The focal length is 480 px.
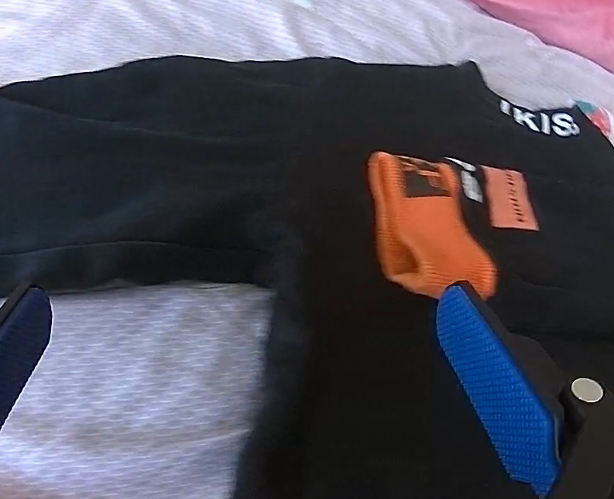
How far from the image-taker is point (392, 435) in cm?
18.0

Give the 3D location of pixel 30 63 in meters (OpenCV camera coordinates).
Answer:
(-0.159, -0.104, 0.226)

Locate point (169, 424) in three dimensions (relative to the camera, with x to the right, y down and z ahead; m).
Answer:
(-0.048, 0.066, 0.163)

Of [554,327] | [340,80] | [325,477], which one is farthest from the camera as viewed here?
[340,80]

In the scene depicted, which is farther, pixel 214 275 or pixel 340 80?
pixel 340 80

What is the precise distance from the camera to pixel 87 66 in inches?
9.42

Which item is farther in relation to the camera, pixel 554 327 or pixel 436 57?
pixel 436 57

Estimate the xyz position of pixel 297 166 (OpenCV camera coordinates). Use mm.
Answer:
(-4, -41, 237)

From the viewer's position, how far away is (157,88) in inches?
9.31

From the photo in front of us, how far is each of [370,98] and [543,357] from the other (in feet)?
0.779

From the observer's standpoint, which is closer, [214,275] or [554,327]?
[214,275]

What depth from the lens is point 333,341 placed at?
0.189 metres

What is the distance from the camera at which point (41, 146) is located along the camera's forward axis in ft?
0.637

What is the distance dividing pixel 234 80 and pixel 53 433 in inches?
8.16

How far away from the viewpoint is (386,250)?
0.755 ft

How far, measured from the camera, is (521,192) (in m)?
0.302

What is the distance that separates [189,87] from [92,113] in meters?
0.056

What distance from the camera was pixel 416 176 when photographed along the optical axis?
0.256 metres

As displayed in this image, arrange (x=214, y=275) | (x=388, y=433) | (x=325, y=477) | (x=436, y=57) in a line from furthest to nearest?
(x=436, y=57) > (x=214, y=275) > (x=388, y=433) > (x=325, y=477)

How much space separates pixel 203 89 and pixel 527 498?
270 mm

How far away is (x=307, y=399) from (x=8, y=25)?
10.79 inches

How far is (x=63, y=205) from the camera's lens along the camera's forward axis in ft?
0.598

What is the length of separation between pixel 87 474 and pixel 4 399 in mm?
79
